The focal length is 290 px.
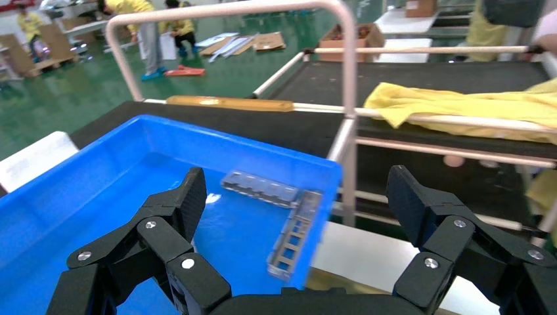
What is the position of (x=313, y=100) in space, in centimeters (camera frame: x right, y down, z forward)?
(14.6, -25.6, 121.2)

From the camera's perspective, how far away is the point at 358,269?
0.570m

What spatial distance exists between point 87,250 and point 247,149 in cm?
33.7

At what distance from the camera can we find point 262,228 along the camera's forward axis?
38.9 cm

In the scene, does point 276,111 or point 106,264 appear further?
point 276,111

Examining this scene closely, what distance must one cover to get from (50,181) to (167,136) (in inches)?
6.73

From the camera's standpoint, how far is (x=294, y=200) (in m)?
0.412

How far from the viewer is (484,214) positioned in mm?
1036

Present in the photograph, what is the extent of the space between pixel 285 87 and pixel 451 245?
1.292 m

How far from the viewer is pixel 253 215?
0.406 metres

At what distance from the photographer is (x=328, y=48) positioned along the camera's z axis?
5.132ft

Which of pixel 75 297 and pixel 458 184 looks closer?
pixel 75 297

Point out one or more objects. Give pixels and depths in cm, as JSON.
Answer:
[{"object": "yellow cloth", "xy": [459, 99], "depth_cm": 94.0}]

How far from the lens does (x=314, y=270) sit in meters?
0.565

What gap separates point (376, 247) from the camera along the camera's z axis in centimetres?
60.9

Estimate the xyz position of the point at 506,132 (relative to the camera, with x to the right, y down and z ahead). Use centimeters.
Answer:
(65.1, -8.2, 80.9)

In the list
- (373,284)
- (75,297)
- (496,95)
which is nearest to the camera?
(75,297)

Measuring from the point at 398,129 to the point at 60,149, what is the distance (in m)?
0.880
